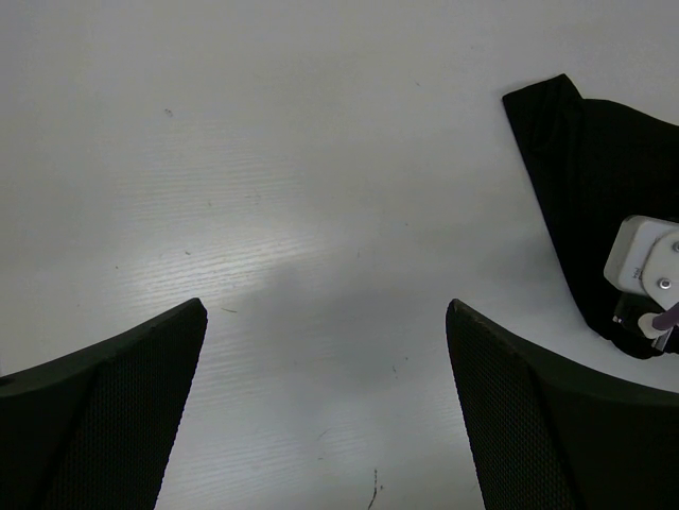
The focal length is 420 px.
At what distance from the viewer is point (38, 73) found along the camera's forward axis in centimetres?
32.8

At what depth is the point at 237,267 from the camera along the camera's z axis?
0.343 m

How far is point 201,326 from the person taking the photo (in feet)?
0.470

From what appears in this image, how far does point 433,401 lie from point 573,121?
287mm

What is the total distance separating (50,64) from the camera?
1.082ft

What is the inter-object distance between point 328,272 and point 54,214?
222 mm

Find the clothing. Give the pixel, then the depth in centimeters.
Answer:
(589, 171), 38.5 centimeters

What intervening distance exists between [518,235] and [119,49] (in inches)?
14.86

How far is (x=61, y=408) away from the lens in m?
0.072

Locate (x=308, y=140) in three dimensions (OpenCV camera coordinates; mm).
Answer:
(-27, -101, 357)

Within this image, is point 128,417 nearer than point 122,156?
Yes

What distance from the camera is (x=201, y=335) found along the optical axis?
14.3 centimetres

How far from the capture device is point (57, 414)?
0.071 meters

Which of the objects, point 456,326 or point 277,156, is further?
point 277,156

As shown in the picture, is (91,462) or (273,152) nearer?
(91,462)

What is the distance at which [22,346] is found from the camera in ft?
1.040

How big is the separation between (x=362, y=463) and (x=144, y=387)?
0.292m

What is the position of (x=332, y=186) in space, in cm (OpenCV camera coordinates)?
(-0.6, -6.2, 35.8)
